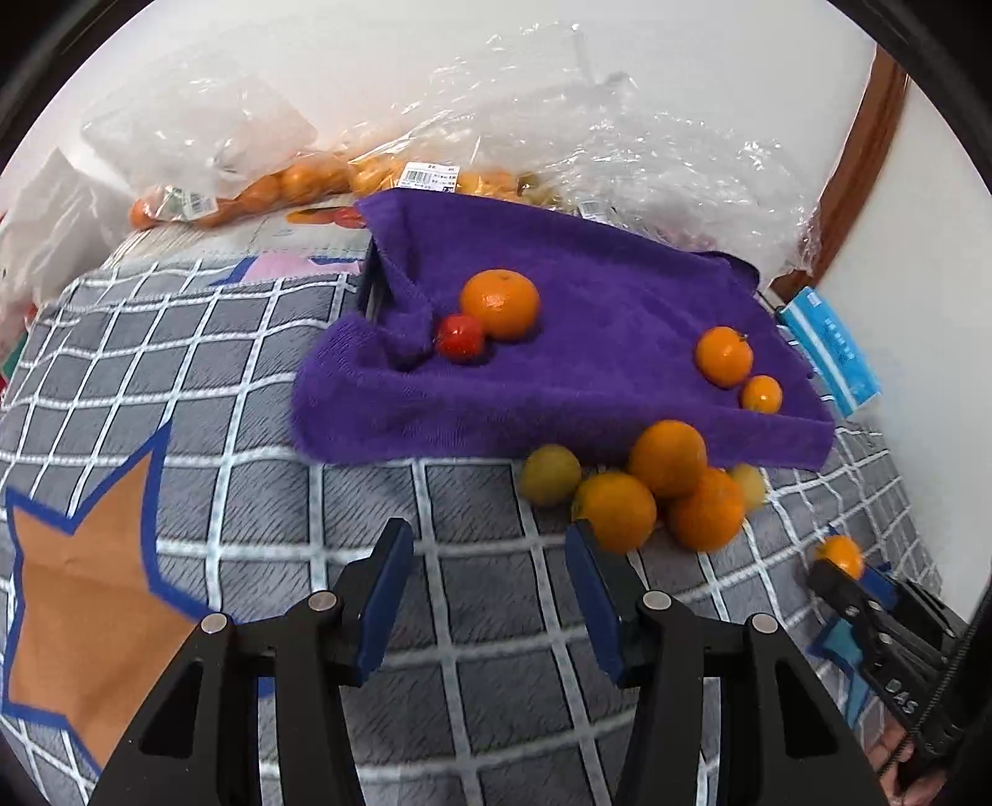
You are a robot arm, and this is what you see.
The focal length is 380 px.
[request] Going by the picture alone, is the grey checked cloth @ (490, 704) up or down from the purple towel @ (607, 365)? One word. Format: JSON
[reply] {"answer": "down"}
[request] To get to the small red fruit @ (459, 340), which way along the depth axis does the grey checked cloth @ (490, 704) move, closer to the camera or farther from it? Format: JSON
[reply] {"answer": "farther"}
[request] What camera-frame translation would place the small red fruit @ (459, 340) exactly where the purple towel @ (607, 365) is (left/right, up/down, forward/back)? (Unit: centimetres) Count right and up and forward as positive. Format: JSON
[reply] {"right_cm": 8.2, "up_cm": -0.4, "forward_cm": 4.0}
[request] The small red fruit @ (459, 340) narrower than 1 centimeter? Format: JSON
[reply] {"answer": false}
